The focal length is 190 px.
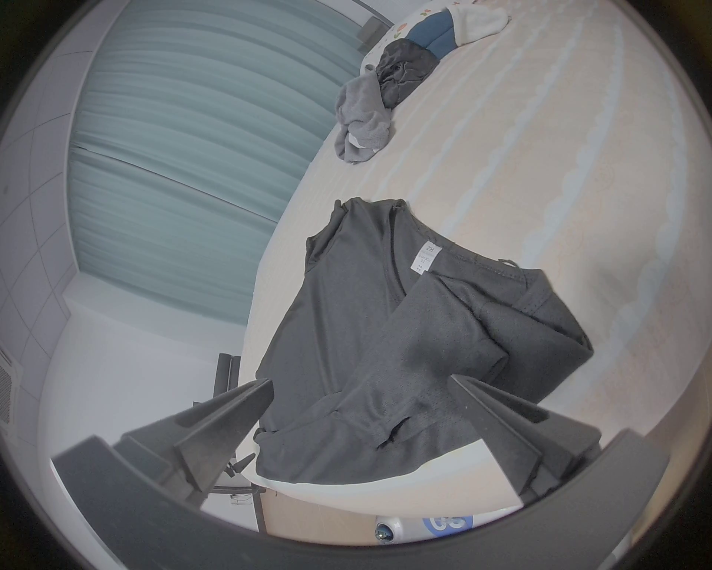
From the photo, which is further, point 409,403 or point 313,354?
point 313,354

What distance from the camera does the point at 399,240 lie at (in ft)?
0.694

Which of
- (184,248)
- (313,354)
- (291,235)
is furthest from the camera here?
(184,248)

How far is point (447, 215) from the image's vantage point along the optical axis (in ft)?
0.562

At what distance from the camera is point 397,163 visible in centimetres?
26.6

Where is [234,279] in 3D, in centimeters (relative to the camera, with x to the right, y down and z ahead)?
(-128.2, -6.1, 183.2)

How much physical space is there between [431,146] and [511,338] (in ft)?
0.817

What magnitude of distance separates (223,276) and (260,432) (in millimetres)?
1861

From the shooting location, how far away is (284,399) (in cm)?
31.8

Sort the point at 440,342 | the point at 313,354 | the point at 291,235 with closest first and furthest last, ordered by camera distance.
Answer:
the point at 440,342, the point at 313,354, the point at 291,235

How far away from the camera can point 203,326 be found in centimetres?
202.8

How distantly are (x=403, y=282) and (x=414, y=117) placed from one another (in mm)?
313

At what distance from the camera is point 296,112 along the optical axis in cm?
101.1

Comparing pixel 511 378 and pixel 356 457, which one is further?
pixel 356 457

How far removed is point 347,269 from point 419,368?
0.606ft

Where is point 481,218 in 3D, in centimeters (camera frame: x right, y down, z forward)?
(10.7, -5.6, 14.0)

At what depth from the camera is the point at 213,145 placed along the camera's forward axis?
3.192 feet

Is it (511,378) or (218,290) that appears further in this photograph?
(218,290)

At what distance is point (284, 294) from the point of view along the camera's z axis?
21.32 inches

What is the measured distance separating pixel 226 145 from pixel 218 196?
40.9 cm

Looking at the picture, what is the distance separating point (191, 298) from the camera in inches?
71.29

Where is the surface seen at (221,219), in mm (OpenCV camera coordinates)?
(-1130, -549, 1377)

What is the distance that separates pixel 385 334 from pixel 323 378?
12.9 cm
